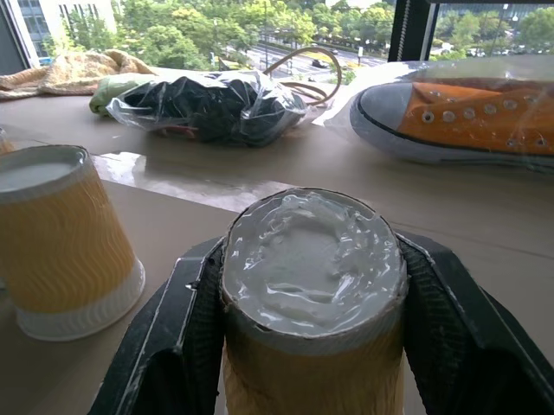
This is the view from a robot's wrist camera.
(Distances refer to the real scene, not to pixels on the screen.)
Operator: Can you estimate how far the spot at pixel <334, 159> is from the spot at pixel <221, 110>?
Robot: Straight line: 12.2 centimeters.
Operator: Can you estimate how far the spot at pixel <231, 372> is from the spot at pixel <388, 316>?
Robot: Straight line: 3.9 centimeters.
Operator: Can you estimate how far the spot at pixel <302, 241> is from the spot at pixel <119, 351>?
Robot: Straight line: 4.7 centimeters.
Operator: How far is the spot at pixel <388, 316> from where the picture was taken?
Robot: I'd say 7.2 centimeters.
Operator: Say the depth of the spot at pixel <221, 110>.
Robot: Somewhere near 34.0 centimeters.
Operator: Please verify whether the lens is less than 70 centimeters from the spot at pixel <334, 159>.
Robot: Yes.
